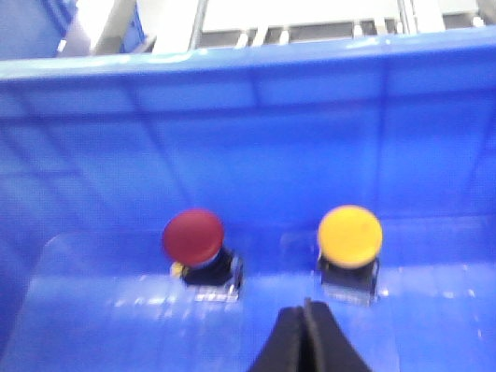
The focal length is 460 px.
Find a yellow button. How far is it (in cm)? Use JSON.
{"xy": [349, 233], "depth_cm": 26.3}
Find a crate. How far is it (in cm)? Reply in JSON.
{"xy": [460, 133], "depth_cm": 27.0}
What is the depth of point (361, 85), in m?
0.240
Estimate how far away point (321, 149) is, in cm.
28.1
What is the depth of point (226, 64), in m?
0.231
